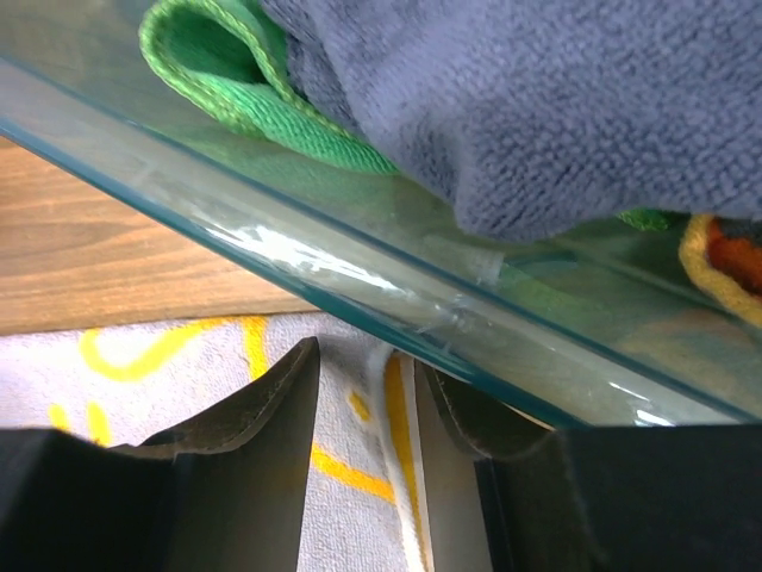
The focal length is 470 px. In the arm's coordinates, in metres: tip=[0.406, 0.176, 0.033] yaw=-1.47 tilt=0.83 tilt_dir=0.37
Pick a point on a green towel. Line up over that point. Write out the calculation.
Green towel: pixel (216, 50)
Where the gripper would land: (378, 341)
Gap right in the image ≈ -0.021 m
Gap up in the image ≈ 0.079 m
Image right, in the arm's axes = (cos(yaw), sin(yaw)) = (cos(-1.47), sin(-1.47)) = (0.101, -0.995)
Image up, in the arm's axes = (-sin(yaw), cos(yaw)) = (0.995, 0.101)
Move = gap right * image right + gap up * image up = -0.021 * (0.101, -0.995) + 0.079 * (0.995, 0.101) = (0.076, 0.029) m
Goal = tip + move = (0.406, 0.176) + (0.076, 0.029) = (0.482, 0.205) m
Length of the move = sqrt(0.076^2 + 0.029^2) = 0.081 m
Lined up before the move (within 0.02 m)? 0.081 >= 0.02, so no
